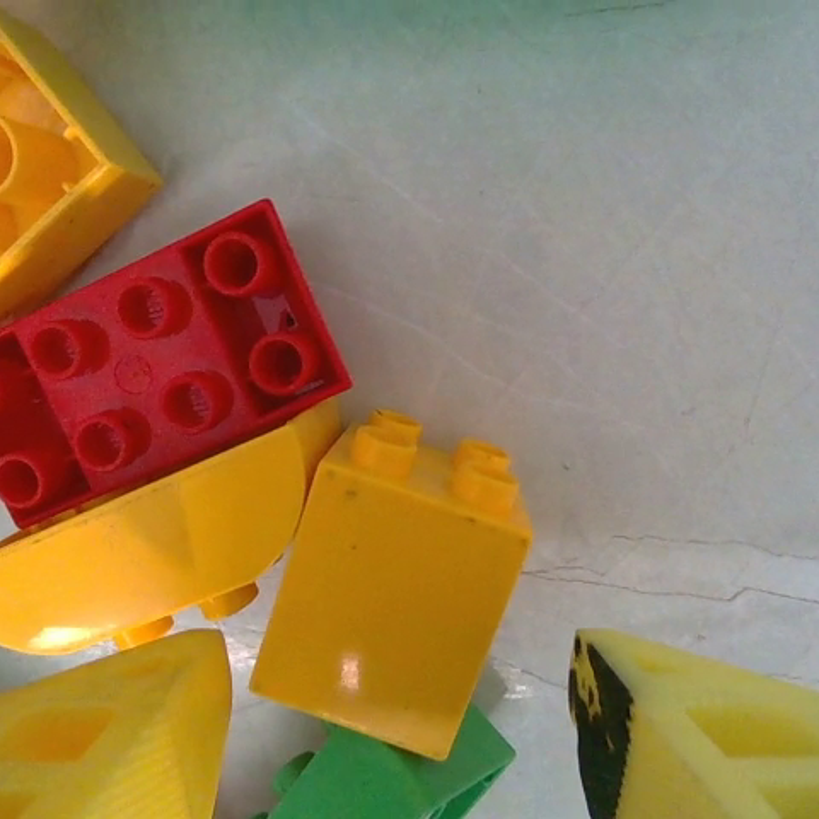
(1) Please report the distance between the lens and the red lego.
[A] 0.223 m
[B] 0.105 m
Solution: [B]
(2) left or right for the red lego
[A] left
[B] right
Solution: [A]
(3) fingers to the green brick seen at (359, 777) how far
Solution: 0.023 m
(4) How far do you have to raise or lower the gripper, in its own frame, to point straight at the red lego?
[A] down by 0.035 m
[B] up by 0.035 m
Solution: [B]
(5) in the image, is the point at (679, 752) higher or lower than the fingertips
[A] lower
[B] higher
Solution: [A]
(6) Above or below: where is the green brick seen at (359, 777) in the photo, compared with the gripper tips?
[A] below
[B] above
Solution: [A]
